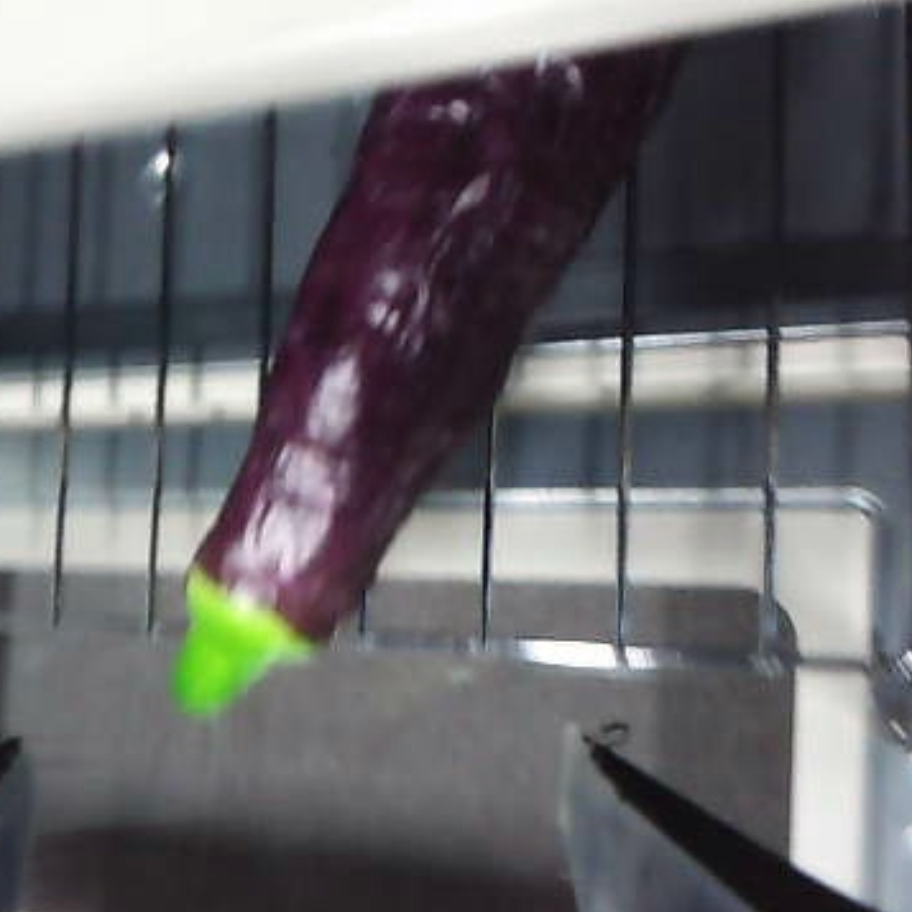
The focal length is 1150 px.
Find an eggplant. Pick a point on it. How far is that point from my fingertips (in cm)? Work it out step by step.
Where the fingertips would meet: at (318, 821), depth: about 12.3 cm
Eggplant: at (430, 320), depth: about 16.9 cm
Forward = object depth - fingertip depth = 16.9 - 12.3 = 4.6 cm
Right of the fingertips: about 1.7 cm
Down from the fingertips: about -6.3 cm
Straight-line distance = sqrt(forward^2 + right^2 + down^2) = sqrt(4.6^2 + 1.7^2 + (-6.3)^2) = 8.0 cm
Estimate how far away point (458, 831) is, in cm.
27.7
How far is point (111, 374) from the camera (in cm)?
27.4
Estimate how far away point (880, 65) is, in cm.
21.5
